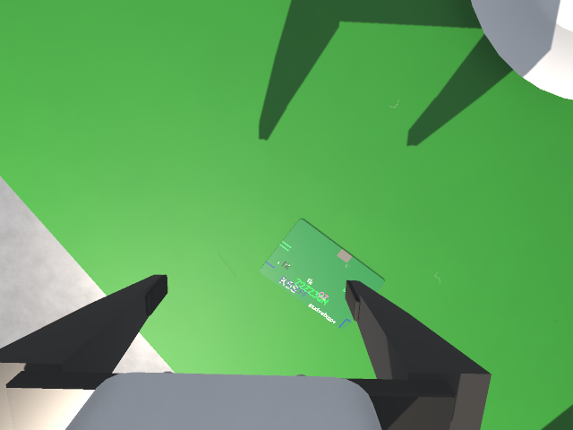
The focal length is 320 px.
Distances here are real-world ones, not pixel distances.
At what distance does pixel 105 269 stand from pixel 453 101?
289 mm

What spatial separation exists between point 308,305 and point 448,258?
0.117 m

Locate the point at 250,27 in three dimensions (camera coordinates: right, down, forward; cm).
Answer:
(-2.4, -12.7, 21.7)

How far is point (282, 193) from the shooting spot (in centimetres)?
24.0

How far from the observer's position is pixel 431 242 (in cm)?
25.0

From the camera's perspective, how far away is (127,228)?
245mm

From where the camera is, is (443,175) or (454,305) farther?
(454,305)

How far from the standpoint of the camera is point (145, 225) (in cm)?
24.4

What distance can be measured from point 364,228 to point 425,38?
0.139m

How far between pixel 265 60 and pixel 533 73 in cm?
17.7

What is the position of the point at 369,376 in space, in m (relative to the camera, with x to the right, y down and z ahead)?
(0.071, 0.138, 0.274)

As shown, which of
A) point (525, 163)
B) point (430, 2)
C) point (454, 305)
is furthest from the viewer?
point (454, 305)

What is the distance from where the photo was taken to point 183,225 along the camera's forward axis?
0.803 ft

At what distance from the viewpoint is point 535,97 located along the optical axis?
22.8cm

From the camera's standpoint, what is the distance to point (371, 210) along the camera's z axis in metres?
0.244

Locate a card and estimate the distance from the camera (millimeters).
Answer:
(317,272), 253 millimeters

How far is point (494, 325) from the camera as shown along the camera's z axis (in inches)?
10.45

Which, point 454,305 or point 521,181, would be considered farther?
point 454,305
